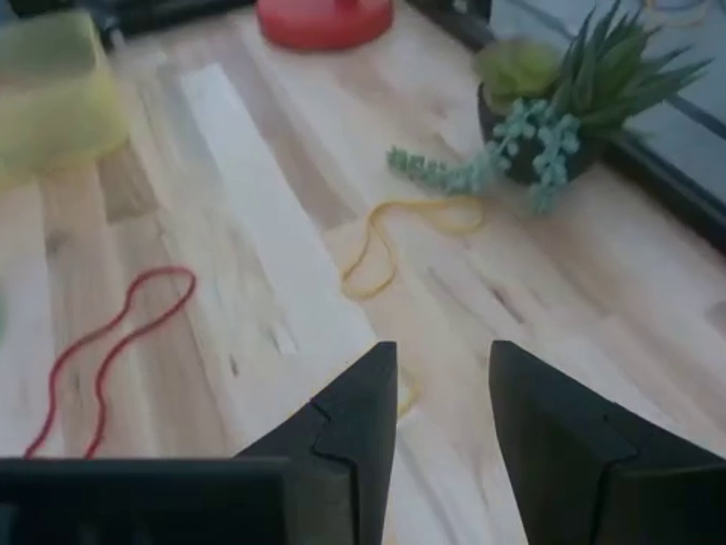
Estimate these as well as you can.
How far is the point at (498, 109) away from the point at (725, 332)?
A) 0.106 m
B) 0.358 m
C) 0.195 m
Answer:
C
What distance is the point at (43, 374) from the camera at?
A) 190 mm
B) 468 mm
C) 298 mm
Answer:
C
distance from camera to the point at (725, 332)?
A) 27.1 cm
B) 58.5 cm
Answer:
A
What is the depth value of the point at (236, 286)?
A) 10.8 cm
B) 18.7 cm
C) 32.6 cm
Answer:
C
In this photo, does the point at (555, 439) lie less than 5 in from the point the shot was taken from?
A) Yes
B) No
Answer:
A
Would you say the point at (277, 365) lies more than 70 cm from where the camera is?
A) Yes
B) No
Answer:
B
